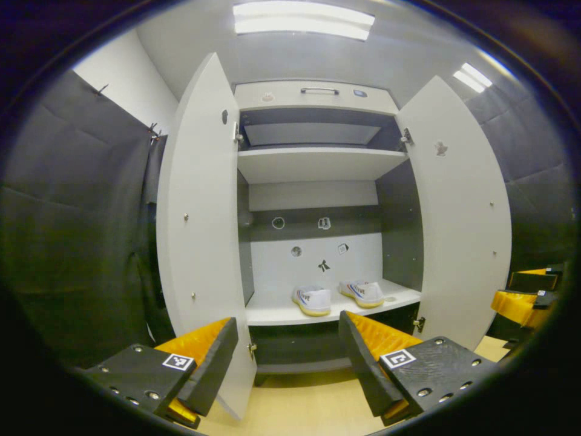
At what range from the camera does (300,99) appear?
0.49 meters

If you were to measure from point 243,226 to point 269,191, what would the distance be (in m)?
0.21

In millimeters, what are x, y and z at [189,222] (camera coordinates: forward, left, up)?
(211, 122, -6)

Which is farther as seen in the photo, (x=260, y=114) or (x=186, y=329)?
(x=260, y=114)

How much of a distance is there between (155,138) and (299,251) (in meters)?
1.35

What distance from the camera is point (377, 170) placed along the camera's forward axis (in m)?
0.63

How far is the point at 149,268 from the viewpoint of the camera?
83.4 centimetres

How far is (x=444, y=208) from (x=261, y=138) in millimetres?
663

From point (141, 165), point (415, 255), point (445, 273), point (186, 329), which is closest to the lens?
point (186, 329)

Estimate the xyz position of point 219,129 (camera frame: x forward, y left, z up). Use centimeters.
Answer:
(31.8, 13.6, 19.4)

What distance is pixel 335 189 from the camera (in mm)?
753

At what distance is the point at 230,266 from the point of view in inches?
14.17

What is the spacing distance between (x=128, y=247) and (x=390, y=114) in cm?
136.4

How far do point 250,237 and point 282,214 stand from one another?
0.512 feet

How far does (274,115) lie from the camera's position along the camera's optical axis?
0.54 metres

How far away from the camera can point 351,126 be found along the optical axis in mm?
601

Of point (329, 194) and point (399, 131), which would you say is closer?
point (399, 131)

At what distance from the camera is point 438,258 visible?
38.0cm

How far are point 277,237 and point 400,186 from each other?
495mm

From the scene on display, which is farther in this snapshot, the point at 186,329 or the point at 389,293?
the point at 389,293

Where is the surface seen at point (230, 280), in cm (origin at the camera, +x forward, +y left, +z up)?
(35.0, 11.7, -14.0)

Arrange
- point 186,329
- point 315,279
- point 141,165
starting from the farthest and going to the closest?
point 141,165 → point 315,279 → point 186,329

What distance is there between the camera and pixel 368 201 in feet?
2.46
